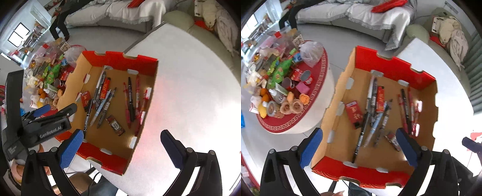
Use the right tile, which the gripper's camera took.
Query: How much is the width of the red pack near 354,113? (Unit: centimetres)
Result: Looks like 3 centimetres.
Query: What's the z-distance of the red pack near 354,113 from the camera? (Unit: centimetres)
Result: Its depth is about 23 centimetres.
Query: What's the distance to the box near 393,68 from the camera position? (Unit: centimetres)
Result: Somewhere near 22 centimetres.
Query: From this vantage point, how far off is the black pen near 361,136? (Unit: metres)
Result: 0.21 metres or so.
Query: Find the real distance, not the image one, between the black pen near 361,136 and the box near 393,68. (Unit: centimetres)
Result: Approximately 19 centimetres.
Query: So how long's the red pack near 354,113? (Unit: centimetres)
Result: It measures roughly 7 centimetres.
